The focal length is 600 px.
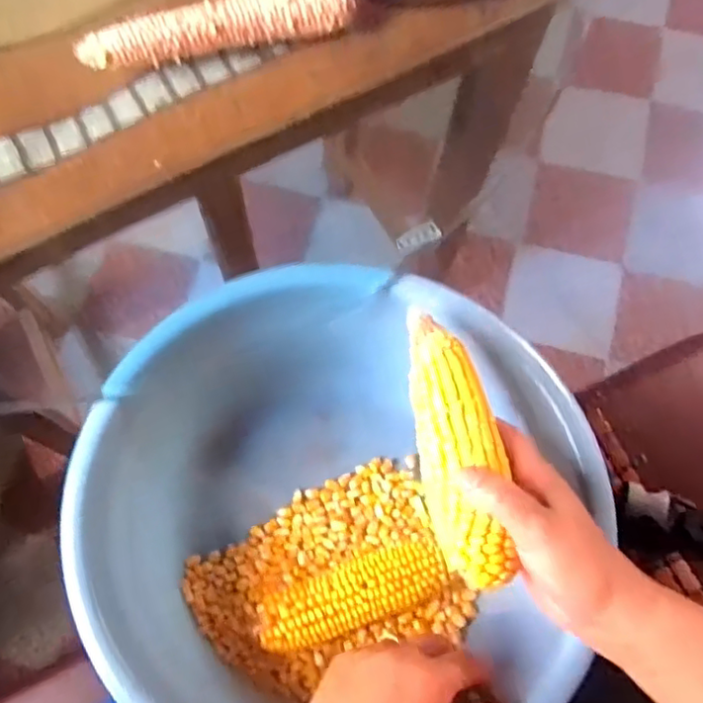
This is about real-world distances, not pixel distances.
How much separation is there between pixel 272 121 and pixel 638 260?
103.1cm

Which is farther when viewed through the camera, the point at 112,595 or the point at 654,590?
the point at 112,595

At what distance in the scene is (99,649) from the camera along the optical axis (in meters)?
0.349

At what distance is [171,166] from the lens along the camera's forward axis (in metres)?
0.468

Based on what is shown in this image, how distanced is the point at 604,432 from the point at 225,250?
1.337 ft

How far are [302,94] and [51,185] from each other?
0.211 metres

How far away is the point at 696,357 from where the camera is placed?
0.646 meters

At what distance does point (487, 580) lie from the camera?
33.8 centimetres

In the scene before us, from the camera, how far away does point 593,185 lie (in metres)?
1.170

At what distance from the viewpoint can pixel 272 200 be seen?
122.1cm

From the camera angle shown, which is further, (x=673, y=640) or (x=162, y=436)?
(x=162, y=436)

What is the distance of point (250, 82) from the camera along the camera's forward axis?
1.653 feet

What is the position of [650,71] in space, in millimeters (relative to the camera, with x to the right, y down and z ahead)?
(569, -535, 1294)

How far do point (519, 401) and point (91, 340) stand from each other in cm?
88.6

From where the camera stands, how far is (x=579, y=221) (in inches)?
46.79

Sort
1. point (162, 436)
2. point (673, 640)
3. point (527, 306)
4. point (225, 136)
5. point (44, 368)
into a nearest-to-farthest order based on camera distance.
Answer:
point (673, 640), point (162, 436), point (225, 136), point (44, 368), point (527, 306)

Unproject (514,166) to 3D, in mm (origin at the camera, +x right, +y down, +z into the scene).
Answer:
(295, -337, 1198)

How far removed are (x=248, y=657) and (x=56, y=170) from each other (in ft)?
1.339

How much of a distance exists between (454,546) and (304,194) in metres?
0.984

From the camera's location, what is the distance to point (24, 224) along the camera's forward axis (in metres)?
0.450

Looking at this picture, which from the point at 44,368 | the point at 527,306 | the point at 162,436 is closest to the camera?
the point at 162,436

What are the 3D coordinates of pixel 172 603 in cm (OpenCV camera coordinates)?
(-13.3, 18.6, 41.8)

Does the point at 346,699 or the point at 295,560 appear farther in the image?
the point at 295,560
